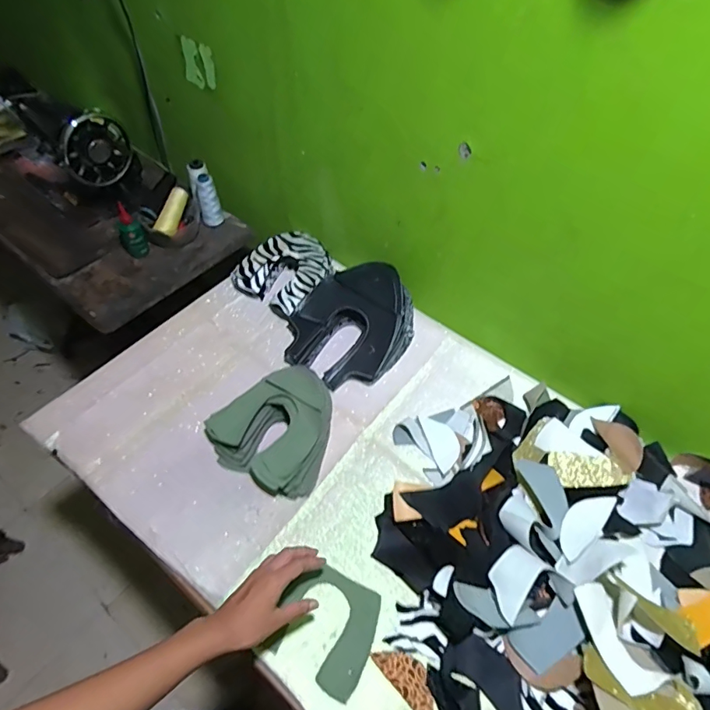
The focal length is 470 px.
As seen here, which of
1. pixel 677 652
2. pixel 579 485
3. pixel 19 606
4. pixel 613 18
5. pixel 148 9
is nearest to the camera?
pixel 613 18

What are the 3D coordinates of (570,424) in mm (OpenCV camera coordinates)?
(345, 112, 755)

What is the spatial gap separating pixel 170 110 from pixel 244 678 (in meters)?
1.375

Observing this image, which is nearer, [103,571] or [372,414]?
[372,414]

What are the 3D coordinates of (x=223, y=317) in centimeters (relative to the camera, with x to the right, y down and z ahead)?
(-25.1, -7.2, 90.2)

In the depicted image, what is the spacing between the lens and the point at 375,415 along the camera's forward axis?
78.8 cm

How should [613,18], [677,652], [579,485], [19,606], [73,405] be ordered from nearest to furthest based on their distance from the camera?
[613,18] → [677,652] → [579,485] → [73,405] → [19,606]

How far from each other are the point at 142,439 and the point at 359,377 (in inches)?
14.43

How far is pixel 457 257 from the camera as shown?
2.566 ft

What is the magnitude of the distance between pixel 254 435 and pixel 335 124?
1.723ft

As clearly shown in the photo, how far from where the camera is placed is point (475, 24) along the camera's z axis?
547mm

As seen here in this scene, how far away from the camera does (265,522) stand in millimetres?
677

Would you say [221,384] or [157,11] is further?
[157,11]

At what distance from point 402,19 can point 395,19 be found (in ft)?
0.034

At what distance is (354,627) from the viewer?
0.602 m

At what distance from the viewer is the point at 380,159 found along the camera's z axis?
0.776 m

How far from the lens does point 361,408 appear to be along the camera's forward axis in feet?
2.597

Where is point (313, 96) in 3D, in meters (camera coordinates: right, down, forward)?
(-0.068, -0.423, 0.770)

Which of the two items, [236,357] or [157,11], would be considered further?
[157,11]

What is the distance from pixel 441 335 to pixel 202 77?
2.324 ft

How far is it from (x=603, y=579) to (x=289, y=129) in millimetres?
883

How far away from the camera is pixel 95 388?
2.604ft

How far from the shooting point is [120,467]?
2.370 ft
